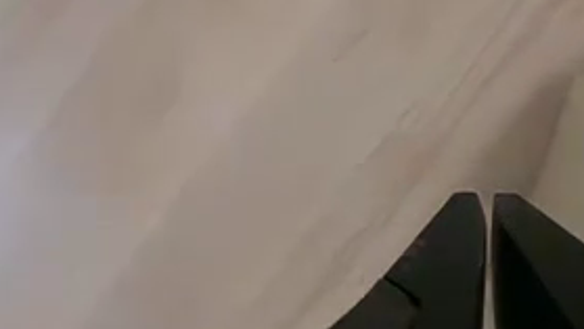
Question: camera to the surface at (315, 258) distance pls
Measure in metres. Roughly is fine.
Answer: 0.25m

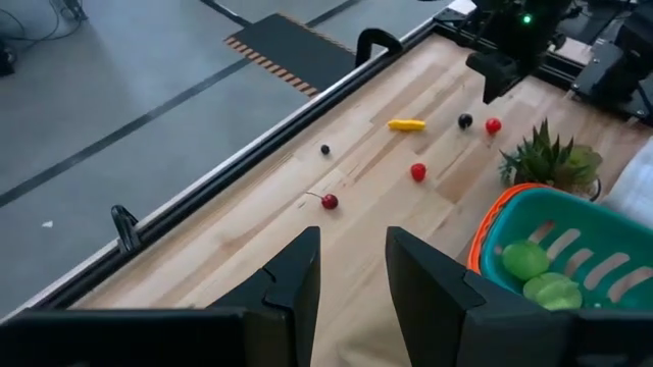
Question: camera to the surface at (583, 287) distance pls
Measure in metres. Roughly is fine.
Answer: 0.41m

